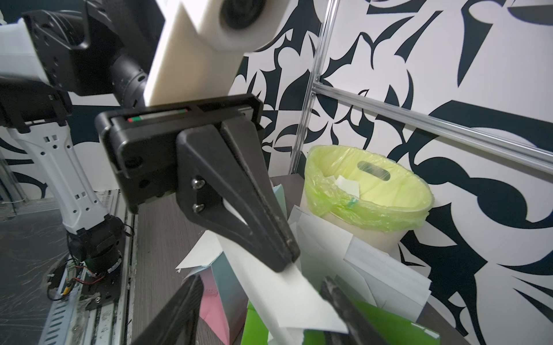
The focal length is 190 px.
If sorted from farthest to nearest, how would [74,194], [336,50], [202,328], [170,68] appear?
[336,50]
[202,328]
[74,194]
[170,68]

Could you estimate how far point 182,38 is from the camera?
8.1cm

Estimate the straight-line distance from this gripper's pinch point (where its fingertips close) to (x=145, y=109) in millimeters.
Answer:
102

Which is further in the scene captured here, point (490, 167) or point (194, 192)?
point (490, 167)

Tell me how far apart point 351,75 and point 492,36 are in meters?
0.339

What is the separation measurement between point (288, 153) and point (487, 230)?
0.709 metres

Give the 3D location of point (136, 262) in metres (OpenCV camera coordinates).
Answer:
(-0.340, 0.216, 0.508)

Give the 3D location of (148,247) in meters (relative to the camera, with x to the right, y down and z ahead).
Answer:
(-0.332, 0.193, 0.548)

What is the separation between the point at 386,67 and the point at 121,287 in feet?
2.955

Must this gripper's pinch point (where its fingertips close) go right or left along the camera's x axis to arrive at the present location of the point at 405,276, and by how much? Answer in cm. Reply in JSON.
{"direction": "right", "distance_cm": 20.5}

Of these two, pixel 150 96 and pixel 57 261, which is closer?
pixel 150 96

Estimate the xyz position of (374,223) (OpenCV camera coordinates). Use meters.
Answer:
(0.187, 0.080, 0.335)

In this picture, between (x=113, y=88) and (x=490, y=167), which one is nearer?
(x=113, y=88)

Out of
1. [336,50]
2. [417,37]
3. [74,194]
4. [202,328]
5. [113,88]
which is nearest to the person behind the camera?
[113,88]

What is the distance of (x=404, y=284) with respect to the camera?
0.283 m

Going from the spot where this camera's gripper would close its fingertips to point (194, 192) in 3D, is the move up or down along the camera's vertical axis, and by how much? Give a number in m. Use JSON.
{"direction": "up", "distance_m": 0.041}

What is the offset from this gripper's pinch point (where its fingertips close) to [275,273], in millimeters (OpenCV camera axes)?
(4, -4, 2)

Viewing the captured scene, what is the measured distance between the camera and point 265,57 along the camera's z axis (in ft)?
2.340

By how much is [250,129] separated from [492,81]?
588 millimetres

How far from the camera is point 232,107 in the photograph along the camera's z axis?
129 mm

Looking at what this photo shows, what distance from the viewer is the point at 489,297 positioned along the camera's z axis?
1.490ft

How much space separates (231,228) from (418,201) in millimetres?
470

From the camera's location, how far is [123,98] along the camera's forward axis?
16.2 cm

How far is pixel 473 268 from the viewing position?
18.67 inches

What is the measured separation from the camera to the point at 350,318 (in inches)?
2.55

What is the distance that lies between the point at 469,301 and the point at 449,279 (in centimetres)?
5.2

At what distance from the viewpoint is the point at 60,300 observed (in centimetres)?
41.4
